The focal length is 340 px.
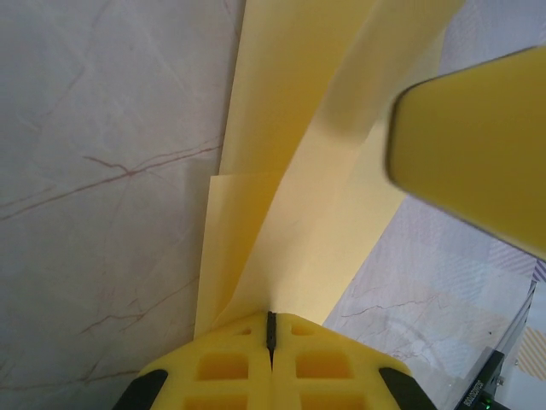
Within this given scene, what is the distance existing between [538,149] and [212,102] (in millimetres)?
54

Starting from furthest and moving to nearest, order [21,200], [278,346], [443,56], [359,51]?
[443,56] → [359,51] → [278,346] → [21,200]

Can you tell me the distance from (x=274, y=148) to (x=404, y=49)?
6.7 centimetres

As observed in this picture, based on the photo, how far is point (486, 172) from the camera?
0.043 metres

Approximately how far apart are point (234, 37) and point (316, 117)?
1.21 inches

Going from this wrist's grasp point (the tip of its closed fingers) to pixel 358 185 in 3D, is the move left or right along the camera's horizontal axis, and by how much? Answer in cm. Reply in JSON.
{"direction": "right", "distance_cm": 2.9}

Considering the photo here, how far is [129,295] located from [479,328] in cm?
34.4

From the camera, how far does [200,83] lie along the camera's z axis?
0.065 m

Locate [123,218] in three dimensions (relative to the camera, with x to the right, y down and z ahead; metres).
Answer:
(-0.026, 0.002, 0.061)

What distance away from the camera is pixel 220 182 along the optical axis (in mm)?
73

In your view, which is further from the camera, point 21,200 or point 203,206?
point 203,206

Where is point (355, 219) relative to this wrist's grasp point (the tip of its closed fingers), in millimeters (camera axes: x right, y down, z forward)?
(29, -30, 21)

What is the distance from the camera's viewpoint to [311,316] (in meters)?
0.109

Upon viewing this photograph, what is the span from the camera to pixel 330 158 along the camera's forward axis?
0.318ft

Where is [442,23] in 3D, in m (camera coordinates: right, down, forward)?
(0.067, -0.070, 0.127)

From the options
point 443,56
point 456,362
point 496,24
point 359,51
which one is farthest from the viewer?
point 456,362

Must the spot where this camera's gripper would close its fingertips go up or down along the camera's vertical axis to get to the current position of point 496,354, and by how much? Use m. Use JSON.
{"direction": "down", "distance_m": 0.142}

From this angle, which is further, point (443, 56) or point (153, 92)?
point (443, 56)

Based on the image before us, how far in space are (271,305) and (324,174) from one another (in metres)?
0.040

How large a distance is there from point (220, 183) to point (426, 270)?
0.145 metres

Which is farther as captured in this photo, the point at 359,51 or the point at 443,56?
the point at 443,56

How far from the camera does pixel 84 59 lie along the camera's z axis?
0.051 metres

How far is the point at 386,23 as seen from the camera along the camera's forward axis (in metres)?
0.102

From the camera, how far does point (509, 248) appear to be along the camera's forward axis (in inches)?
12.71

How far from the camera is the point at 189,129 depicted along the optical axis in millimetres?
66

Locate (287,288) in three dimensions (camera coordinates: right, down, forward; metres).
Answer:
(0.005, 0.024, 0.096)

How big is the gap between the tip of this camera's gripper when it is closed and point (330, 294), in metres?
0.030
